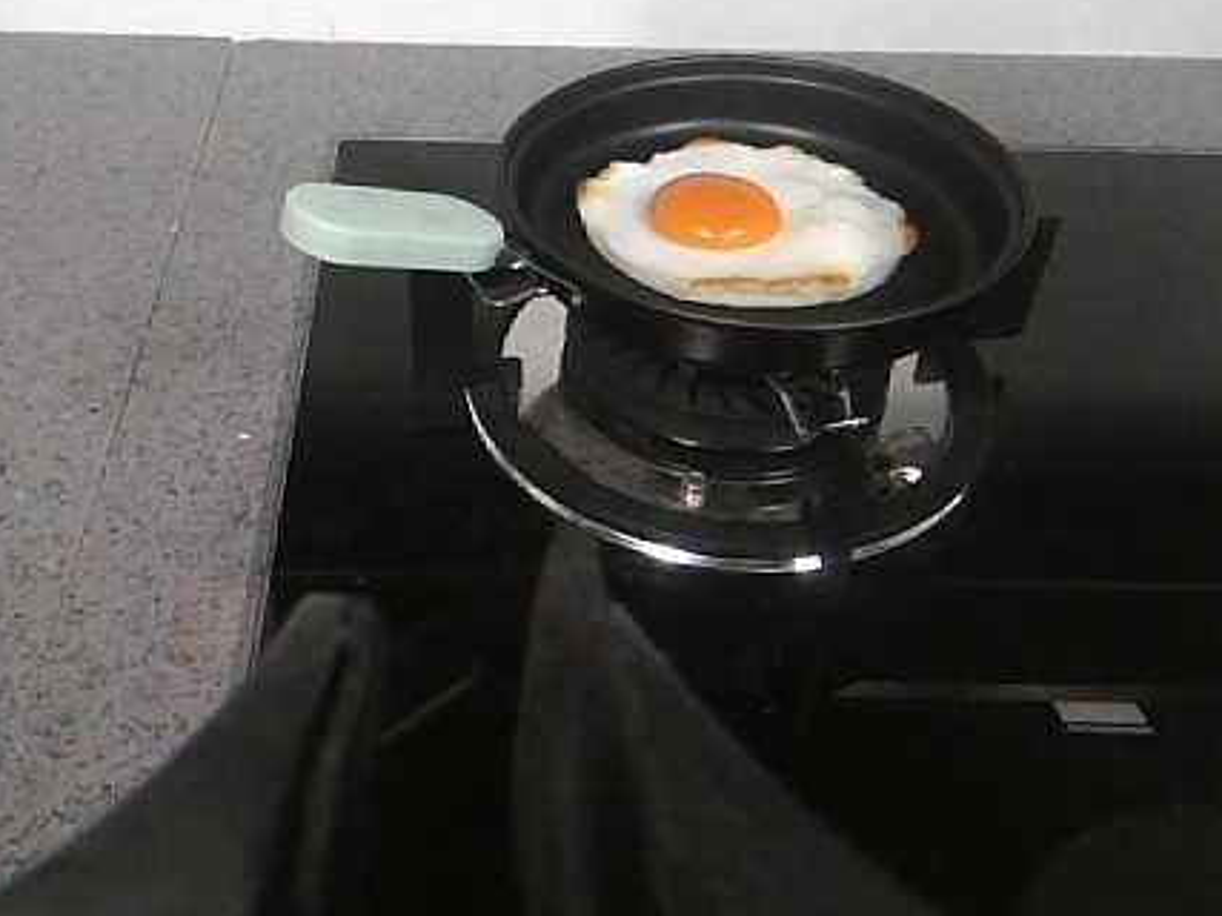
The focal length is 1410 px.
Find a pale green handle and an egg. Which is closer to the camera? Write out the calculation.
Pale green handle: pixel (347, 224), depth: about 36.2 cm
Egg: pixel (716, 221), depth: about 43.7 cm
Compare the depths: 36.2 < 43.7
Closer: pale green handle
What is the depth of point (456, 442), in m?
0.47
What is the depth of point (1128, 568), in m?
0.43
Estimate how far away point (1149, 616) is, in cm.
41.4
